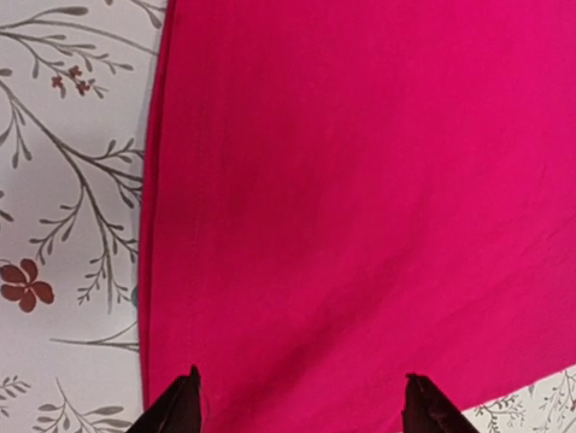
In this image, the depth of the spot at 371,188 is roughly 0.156 meters.
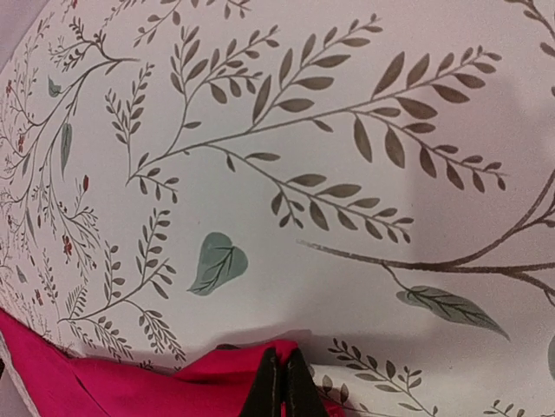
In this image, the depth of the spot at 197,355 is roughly 0.117 meters.
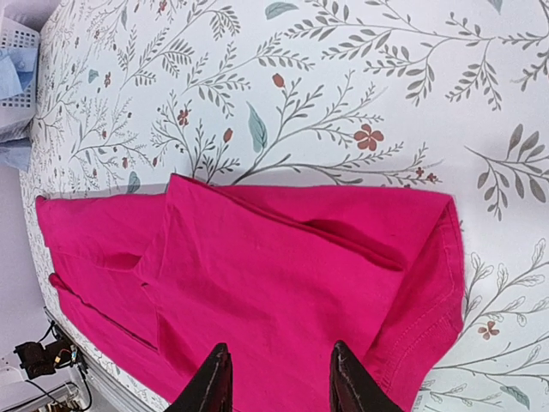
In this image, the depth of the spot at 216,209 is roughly 0.179 meters.
